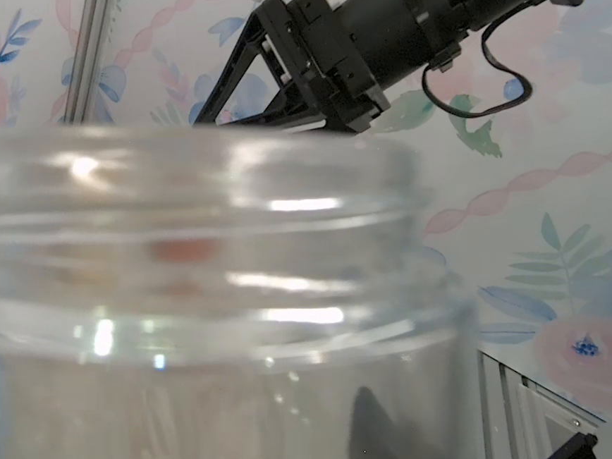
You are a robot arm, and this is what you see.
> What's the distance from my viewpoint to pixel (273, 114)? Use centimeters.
Approx. 28.9 centimeters.
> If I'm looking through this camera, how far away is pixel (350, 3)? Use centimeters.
Approx. 27.3 centimeters.
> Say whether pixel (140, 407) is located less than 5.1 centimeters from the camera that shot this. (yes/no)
No.
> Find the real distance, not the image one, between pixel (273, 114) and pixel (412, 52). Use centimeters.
Approx. 8.1 centimeters.
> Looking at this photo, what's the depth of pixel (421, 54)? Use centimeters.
Approx. 28.2 centimeters.
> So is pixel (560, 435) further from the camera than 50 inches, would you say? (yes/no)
No.
